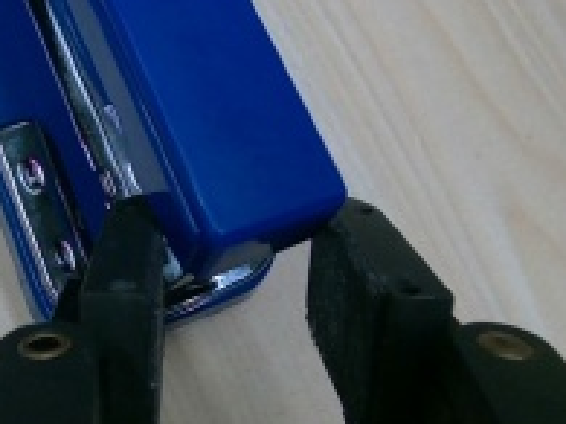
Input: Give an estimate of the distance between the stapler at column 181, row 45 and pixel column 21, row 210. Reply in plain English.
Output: The vector from the stapler at column 181, row 45 to pixel column 21, row 210 has a length of 5.4cm.
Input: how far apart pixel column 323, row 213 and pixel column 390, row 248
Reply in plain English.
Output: The 3D distance between pixel column 323, row 213 and pixel column 390, row 248 comes to 1.0cm.
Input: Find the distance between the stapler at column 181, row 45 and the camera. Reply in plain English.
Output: The stapler at column 181, row 45 is at a depth of 8.4cm.
